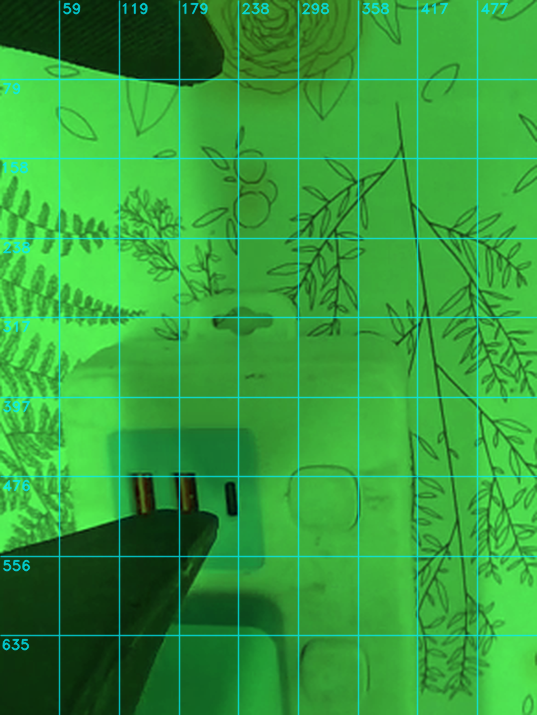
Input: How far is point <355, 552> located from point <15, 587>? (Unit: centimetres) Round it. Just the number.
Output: 8
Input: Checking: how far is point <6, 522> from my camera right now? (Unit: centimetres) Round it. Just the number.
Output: 21
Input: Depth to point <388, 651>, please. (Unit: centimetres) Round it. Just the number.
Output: 17
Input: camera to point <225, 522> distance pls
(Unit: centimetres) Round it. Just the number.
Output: 17
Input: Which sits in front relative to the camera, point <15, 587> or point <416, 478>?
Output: point <15, 587>
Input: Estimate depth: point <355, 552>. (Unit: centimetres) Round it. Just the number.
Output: 16
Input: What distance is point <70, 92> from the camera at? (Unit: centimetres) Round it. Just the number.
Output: 18
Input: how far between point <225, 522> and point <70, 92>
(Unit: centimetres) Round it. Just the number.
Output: 11
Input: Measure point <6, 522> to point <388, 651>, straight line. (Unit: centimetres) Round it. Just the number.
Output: 11
